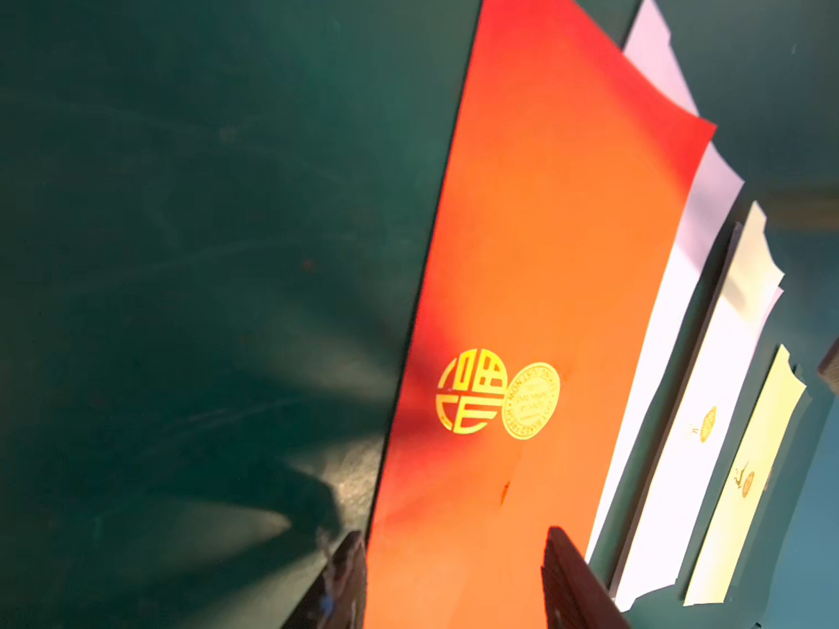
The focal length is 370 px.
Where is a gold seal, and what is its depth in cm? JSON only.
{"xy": [529, 401], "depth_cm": 13.0}
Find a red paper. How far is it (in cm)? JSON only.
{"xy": [553, 250], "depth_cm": 12.1}
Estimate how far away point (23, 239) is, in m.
0.06
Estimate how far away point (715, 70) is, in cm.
15.4
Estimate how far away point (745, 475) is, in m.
0.33
